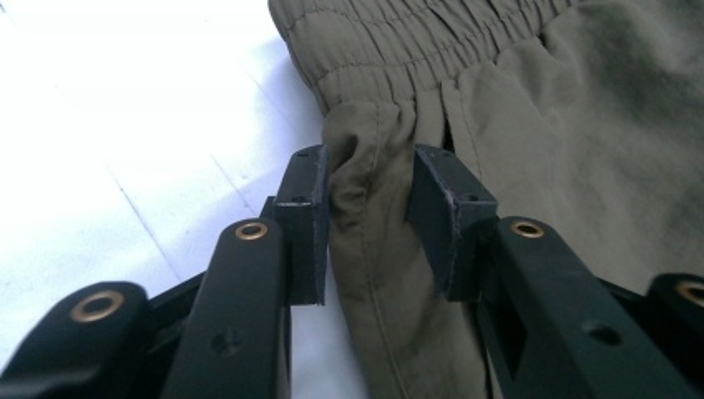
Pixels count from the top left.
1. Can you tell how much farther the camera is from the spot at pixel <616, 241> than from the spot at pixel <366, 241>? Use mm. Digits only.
25
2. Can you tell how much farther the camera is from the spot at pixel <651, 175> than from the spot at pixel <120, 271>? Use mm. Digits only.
23
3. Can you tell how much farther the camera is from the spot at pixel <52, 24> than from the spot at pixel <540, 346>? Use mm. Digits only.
90
